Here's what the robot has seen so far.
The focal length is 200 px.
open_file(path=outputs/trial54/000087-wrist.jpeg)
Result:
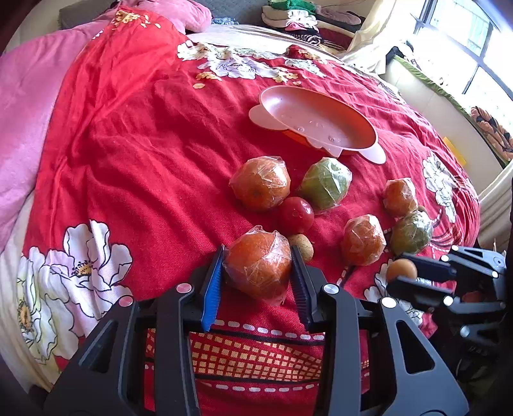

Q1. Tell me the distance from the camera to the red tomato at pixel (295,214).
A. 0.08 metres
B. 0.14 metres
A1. B

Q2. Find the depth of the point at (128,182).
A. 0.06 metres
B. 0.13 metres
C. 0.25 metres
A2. B

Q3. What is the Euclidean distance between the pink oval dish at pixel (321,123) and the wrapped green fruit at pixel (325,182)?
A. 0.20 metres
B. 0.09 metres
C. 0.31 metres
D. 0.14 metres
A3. D

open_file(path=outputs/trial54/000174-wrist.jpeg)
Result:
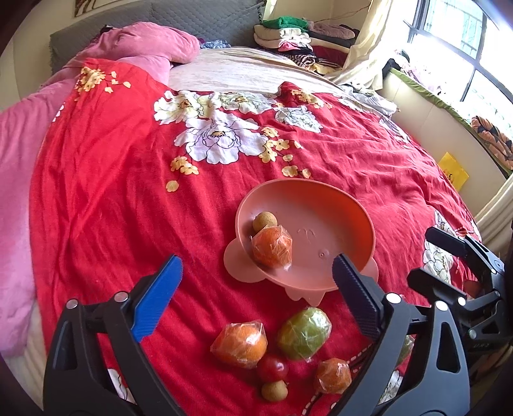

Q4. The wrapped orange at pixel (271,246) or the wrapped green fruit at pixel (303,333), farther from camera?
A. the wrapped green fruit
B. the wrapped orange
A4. B

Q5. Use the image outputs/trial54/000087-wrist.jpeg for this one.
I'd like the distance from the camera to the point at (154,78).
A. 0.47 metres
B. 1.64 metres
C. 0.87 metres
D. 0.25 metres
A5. D

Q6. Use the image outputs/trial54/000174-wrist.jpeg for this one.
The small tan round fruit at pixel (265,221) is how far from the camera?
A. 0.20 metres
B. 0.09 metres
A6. A

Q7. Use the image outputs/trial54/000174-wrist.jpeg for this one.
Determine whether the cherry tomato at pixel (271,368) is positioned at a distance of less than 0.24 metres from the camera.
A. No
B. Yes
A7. B

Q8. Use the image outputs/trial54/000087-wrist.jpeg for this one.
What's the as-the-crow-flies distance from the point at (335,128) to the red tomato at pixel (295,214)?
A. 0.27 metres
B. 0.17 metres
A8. B

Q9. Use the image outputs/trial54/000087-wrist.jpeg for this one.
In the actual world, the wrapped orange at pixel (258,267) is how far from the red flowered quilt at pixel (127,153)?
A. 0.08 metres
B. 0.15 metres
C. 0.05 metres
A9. B

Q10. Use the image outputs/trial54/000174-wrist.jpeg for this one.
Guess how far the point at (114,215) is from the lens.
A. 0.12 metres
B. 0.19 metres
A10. B

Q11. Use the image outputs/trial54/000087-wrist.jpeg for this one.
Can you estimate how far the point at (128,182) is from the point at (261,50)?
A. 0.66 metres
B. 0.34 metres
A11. A

